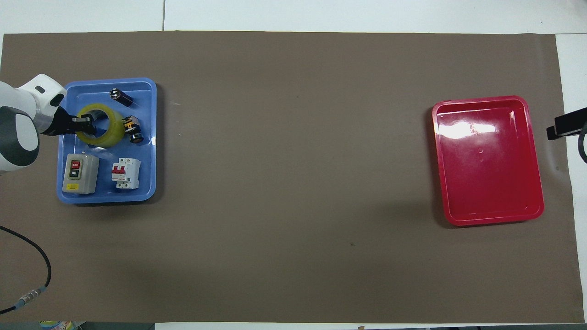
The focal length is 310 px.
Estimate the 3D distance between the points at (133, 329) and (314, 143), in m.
1.405
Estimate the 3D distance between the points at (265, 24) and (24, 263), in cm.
91.2
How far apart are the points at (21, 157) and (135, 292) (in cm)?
42.9
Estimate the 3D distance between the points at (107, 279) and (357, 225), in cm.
67.0
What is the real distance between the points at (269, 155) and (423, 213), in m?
0.444
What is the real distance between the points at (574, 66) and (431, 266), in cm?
69.2
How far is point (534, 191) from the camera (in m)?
0.823
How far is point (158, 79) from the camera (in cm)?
88.2
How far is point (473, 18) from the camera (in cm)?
91.1
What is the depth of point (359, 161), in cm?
85.6
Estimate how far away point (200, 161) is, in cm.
85.7
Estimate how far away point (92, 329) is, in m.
1.565
